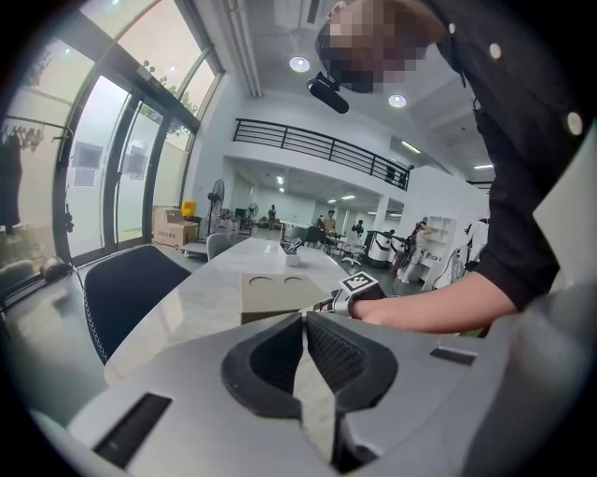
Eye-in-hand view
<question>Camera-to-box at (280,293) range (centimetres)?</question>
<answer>Approximately 37 cm</answer>
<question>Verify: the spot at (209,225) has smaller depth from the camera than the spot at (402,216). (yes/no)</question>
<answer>Yes</answer>
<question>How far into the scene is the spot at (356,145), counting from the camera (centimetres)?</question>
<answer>Approximately 370 cm</answer>
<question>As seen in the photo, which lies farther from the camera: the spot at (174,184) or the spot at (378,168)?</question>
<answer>The spot at (378,168)</answer>
